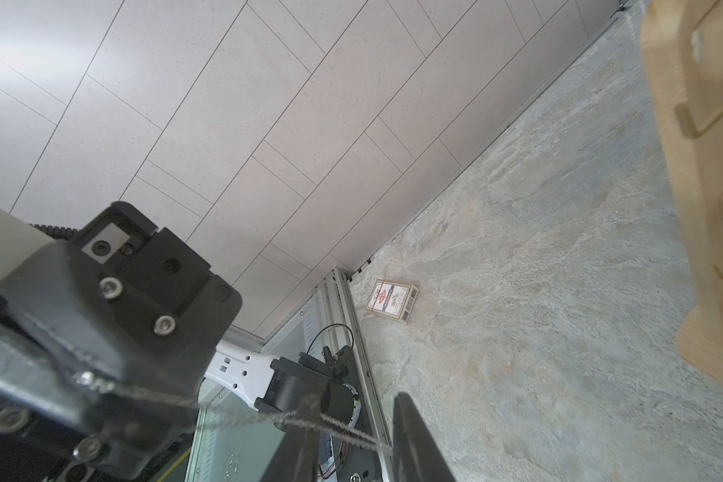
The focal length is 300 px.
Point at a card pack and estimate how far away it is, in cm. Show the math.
Position in the image: (391, 300)
Edge pixels: (386, 316), (397, 283)
Span in the image = √((397 − 386)² + (316 − 283)²) = 35 px
Actual span ≈ 5.7 cm
Distance = focal length × actual span ÷ span in the image = 300 × 5.7 ÷ 35 = 48.9 cm
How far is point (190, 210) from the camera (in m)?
0.61
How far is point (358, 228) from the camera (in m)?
0.70
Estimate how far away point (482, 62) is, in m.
0.57
